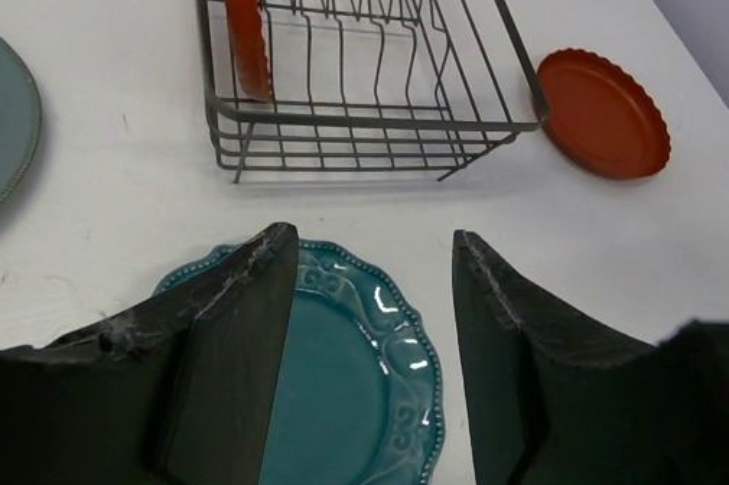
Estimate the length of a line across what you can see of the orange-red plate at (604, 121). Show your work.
True span ≈ 16.9 cm
Opposite edges: (544, 61), (655, 172)
Span in the image = √((655 − 544)² + (172 − 61)²) = 157 px
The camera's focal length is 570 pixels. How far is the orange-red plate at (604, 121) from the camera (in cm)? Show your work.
Depth = focal length × true span ÷ span in the image = 570 × 16.9 ÷ 157 = 61.4 cm
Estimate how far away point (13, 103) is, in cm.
37.3
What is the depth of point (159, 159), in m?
0.408
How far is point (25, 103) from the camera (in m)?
0.375
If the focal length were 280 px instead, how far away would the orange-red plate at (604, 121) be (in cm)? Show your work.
Depth = focal length × true span ÷ span in the image = 280 × 16.9 ÷ 157 = 30.1 cm
